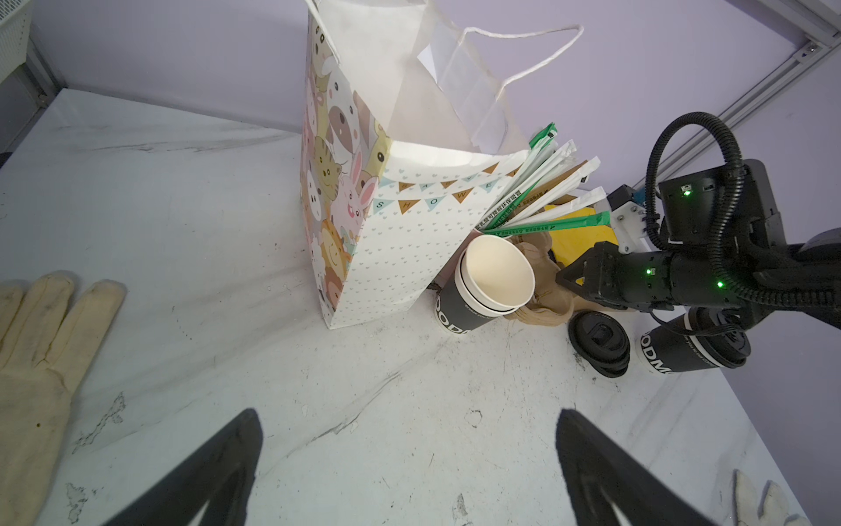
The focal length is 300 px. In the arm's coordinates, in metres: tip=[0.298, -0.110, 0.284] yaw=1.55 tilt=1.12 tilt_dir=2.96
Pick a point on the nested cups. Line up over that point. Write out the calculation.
Nested cups: pixel (494, 282)
Where the gripper would land: (328, 471)
Gap right in the picture ~ 0.175 m
Gap up in the picture ~ 0.189 m
Picture right, in the arm's axes = (cos(yaw), sin(yaw)) = (cos(1.55), sin(1.55)) = (0.021, 1.000)
Picture up, in the arm's axes = (-sin(yaw), cos(yaw)) = (-1.000, 0.021)
Move = gap right * picture right + gap up * picture up = 0.175 * (0.021, 1.000) + 0.189 * (-1.000, 0.021) = (-0.185, 0.179) m
Goal = tip + move = (0.298, -0.110) + (-0.185, 0.179) = (0.113, 0.069) m
Distance to move = sqrt((-0.185)**2 + 0.179**2) = 0.257 m
Already lined up (within 0.02 m)? 0.257 >= 0.02, so no
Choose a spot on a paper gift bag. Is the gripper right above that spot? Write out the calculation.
Paper gift bag: pixel (400, 254)
Where the gripper would land: (328, 471)
Gap right in the picture ~ 0.025 m
Gap up in the picture ~ 0.146 m
Picture right, in the arm's axes = (cos(yaw), sin(yaw)) = (cos(1.55), sin(1.55)) = (0.021, 1.000)
Picture up, in the arm's axes = (-sin(yaw), cos(yaw)) = (-1.000, 0.021)
Move = gap right * picture right + gap up * picture up = 0.025 * (0.021, 1.000) + 0.146 * (-1.000, 0.021) = (-0.145, 0.028) m
Goal = tip + move = (0.298, -0.110) + (-0.145, 0.028) = (0.153, -0.082) m
Distance to move = sqrt((-0.145)**2 + 0.028**2) = 0.148 m
Lined up (within 0.02 m)? 0.148 >= 0.02, so no
